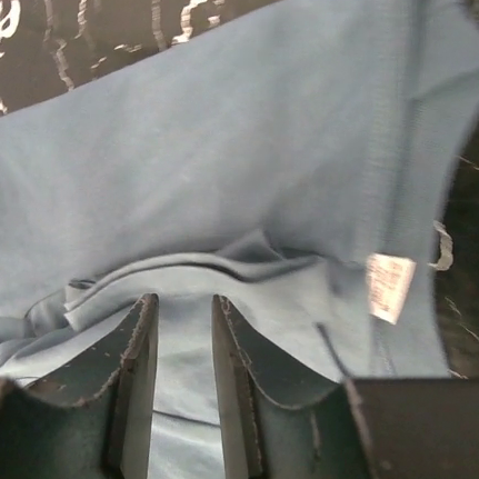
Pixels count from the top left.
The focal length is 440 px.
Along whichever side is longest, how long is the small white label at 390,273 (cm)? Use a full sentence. At full length, the small white label at 390,273 measures close to 2.6 cm.
